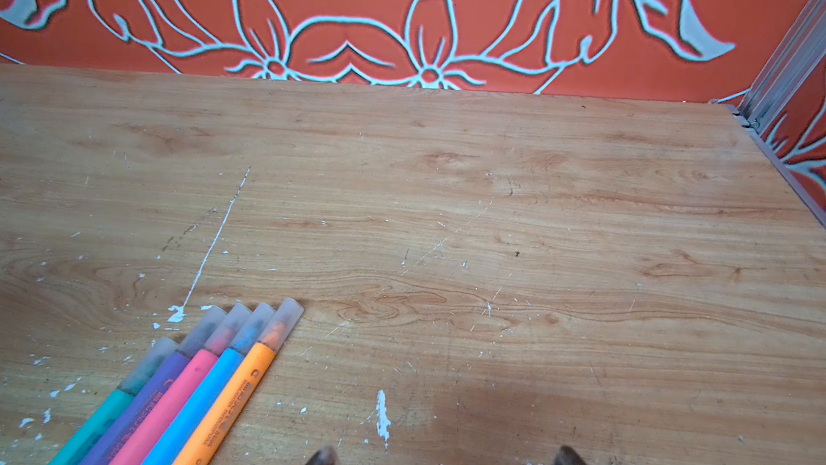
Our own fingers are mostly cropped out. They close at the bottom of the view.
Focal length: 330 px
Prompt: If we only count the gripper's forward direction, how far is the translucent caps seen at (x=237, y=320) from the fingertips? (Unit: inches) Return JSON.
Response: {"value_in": 5.2}

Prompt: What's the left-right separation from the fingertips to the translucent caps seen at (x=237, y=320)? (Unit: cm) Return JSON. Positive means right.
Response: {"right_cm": -14.1}

